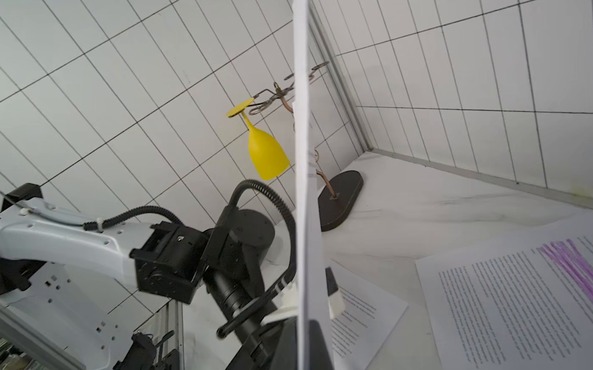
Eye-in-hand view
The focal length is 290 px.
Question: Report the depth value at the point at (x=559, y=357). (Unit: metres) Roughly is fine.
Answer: 0.33 metres

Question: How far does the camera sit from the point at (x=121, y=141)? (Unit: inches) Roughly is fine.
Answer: 27 inches

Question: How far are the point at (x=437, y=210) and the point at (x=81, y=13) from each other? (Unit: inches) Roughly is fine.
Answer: 33 inches

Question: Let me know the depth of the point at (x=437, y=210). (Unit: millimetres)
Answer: 589 millimetres

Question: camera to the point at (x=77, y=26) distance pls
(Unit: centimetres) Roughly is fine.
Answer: 61 centimetres

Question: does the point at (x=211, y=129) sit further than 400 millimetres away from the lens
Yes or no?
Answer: yes

